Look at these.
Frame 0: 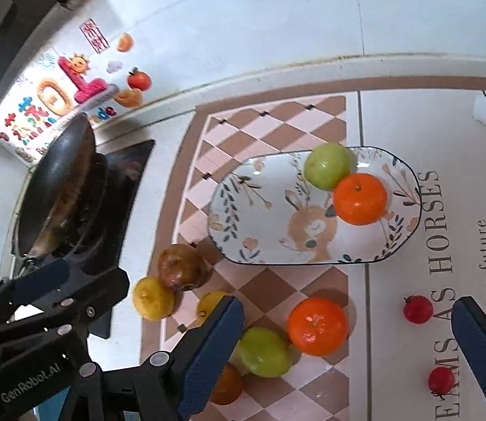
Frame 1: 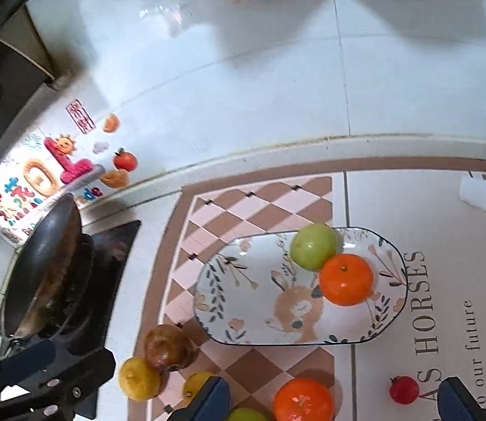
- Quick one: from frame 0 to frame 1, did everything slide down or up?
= down
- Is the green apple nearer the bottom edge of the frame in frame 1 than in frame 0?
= yes
